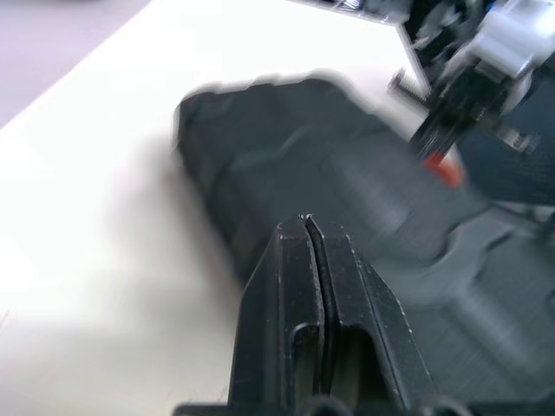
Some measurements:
1. Quick check: how far is the surface at 480,329 from the surface at 511,135? Answer in cm.
Estimated: 17.0 centimeters.
2. How far does the camera sit from the surface at 281,201? Answer in cm.
That's 15.7 centimeters.
3. What distance separates the surface at 511,135 from the camera? Answer in cm.
Depth: 24.3 centimeters.
